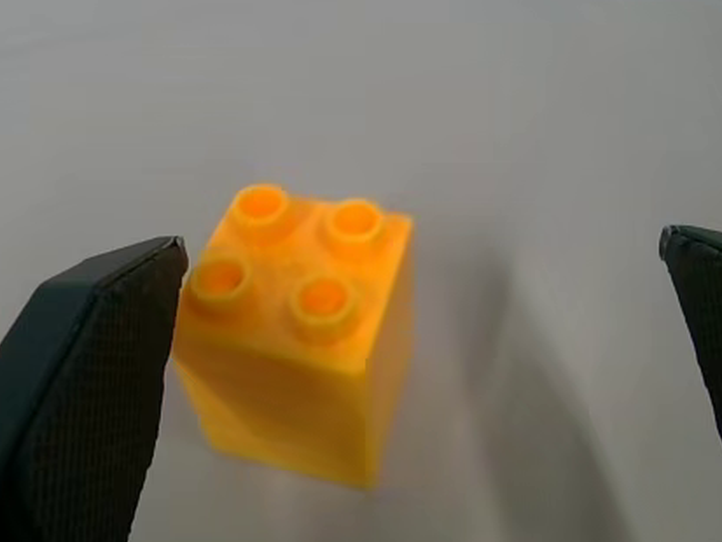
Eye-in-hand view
Does the photo show a cube? Answer yes or no.
Answer:
Yes.
